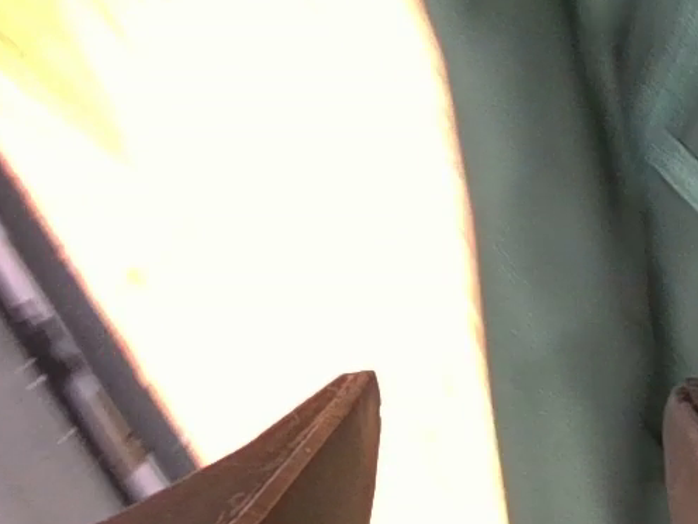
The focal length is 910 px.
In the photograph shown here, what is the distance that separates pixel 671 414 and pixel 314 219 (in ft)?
0.460

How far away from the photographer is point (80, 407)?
0.316 m

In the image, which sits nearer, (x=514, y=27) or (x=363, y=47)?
(x=514, y=27)

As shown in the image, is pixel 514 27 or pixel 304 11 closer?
pixel 514 27

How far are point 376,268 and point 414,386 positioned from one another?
0.109 feet

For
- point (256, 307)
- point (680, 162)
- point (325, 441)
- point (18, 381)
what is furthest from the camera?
point (18, 381)

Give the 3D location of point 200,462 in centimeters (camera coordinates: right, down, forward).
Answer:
(-4.4, 6.1, 28.8)

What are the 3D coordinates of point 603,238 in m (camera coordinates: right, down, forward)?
(0.060, -0.006, 0.209)

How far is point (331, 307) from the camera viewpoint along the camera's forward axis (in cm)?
25.3

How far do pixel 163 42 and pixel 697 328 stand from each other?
0.548ft

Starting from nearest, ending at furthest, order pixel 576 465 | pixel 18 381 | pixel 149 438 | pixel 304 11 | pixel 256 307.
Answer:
pixel 576 465 < pixel 304 11 < pixel 256 307 < pixel 149 438 < pixel 18 381

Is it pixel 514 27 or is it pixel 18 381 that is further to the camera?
pixel 18 381

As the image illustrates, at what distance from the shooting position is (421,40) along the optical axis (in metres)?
0.227

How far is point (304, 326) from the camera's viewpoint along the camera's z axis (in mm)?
259

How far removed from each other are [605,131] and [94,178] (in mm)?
160

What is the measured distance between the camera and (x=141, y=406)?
0.980ft

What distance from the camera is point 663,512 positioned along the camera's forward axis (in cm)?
21.2

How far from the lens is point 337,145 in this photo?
245 mm

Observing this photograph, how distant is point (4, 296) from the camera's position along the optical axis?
324mm

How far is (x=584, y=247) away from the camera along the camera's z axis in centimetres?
21.2

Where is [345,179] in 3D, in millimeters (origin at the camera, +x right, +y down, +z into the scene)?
(0, -22, 245)

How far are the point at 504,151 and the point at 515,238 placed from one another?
0.021 meters

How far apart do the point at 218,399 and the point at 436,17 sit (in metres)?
0.129
